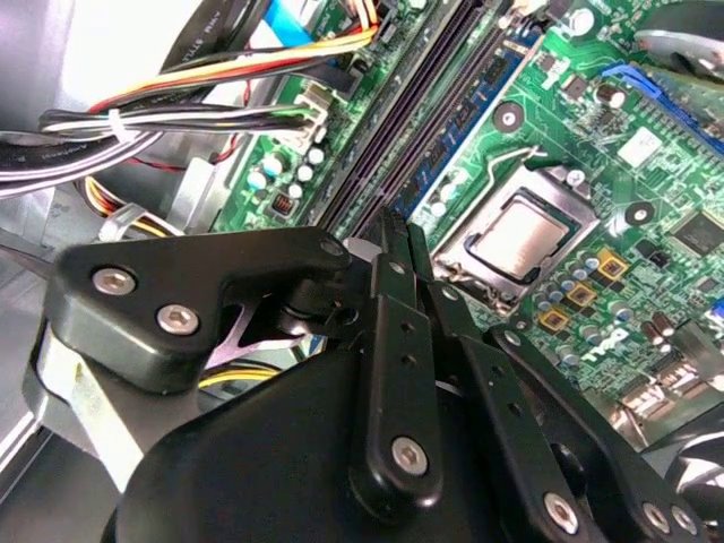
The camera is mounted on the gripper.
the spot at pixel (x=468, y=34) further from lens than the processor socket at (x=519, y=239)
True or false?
false

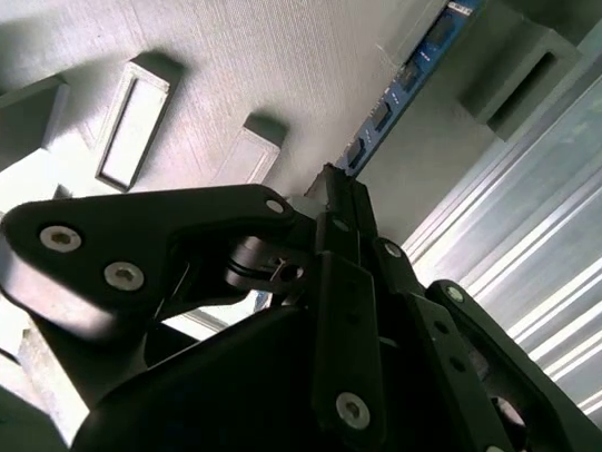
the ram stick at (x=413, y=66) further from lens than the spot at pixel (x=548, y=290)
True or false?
false

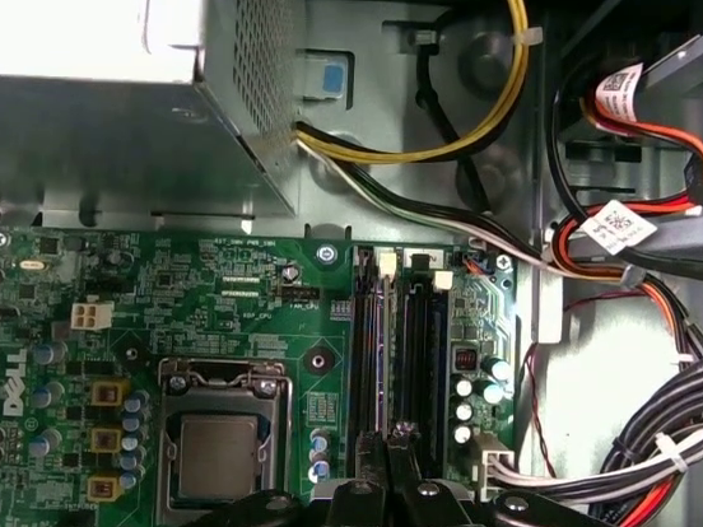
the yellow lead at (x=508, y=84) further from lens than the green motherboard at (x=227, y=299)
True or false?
false

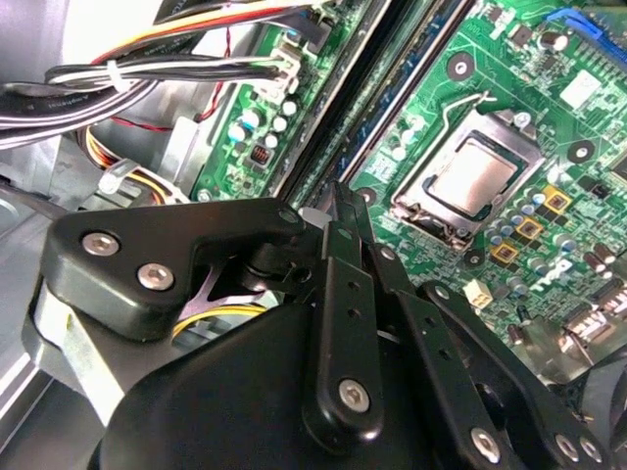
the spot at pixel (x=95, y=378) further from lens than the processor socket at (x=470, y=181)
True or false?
false

